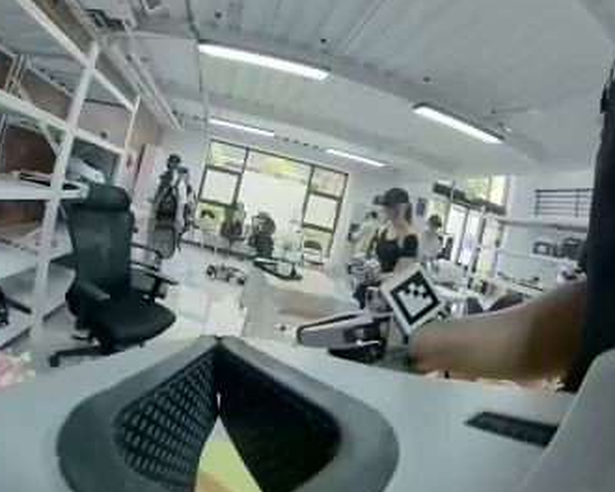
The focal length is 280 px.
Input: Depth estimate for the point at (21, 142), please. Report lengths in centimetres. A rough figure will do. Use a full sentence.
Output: The point at (21, 142) appears at a camera distance of 131 centimetres.
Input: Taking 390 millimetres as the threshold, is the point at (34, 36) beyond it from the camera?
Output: yes
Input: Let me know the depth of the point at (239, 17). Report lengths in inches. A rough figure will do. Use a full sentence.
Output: The camera is separated from the point at (239, 17) by 81 inches.
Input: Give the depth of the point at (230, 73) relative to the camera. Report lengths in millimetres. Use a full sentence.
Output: The point at (230, 73) has a depth from the camera of 3269 millimetres.
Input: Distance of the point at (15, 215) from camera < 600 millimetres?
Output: no
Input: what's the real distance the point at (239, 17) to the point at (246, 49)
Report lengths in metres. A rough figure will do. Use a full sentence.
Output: Measured point to point, the point at (239, 17) and the point at (246, 49) are 0.43 metres apart.
